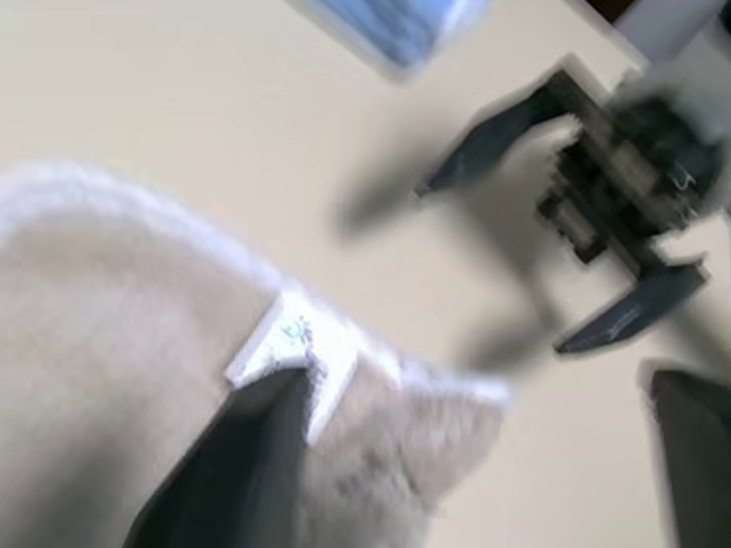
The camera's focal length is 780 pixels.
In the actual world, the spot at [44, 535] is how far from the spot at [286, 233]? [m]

About 0.147 m.

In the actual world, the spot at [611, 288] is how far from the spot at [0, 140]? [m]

About 0.314 m.

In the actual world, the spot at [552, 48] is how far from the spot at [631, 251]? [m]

About 0.320 m.

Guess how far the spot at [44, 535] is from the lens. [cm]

About 18.8 cm.

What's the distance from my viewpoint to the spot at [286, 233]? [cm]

About 30.3 cm.

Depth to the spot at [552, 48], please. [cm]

About 59.0 cm.

